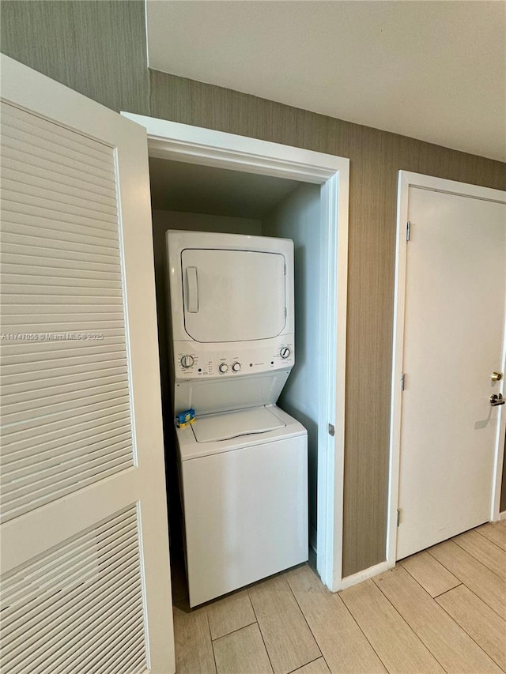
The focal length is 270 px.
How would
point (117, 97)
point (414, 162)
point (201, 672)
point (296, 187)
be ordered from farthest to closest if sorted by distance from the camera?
point (296, 187) → point (414, 162) → point (201, 672) → point (117, 97)

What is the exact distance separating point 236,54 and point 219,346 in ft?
3.56

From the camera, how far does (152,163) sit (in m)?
1.35

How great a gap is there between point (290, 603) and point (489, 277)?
211 cm

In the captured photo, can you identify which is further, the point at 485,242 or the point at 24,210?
the point at 485,242

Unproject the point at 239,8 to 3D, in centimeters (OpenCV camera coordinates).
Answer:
(-4, -91, 74)

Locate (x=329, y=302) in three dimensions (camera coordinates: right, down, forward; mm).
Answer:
(367, -167, 1285)

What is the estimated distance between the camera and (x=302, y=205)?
5.31 ft

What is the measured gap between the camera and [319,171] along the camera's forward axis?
117 cm

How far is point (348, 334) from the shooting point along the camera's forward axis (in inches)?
51.3

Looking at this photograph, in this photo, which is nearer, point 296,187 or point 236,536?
point 236,536

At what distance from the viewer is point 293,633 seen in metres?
1.23

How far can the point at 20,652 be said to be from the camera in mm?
712

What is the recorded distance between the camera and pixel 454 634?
1.20 meters

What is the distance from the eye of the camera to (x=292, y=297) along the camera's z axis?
150cm

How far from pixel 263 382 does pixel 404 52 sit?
4.79ft

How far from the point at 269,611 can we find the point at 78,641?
903 mm

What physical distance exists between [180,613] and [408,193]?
7.74 feet

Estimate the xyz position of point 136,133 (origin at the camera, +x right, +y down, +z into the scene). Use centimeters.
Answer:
(-38, -66, 87)

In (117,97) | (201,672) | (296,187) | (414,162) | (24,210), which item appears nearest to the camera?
(24,210)

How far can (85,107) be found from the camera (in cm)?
76

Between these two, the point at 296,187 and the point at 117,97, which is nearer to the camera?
the point at 117,97

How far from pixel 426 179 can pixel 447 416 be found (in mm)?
1316
